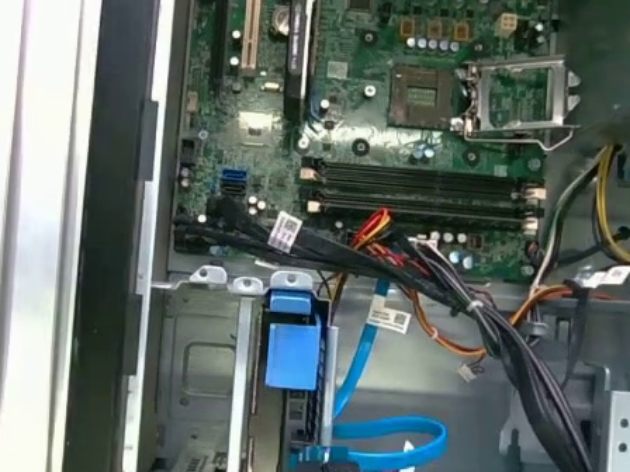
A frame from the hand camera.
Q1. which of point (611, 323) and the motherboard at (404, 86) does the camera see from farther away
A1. motherboard at (404, 86)

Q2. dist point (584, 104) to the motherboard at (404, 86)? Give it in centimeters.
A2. 11.2

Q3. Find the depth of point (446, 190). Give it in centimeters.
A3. 37.4

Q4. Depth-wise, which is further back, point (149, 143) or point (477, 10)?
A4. point (477, 10)

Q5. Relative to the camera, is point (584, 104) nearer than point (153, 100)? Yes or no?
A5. No

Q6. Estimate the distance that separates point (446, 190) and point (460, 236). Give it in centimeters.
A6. 3.2

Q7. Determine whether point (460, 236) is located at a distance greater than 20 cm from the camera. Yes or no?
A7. Yes

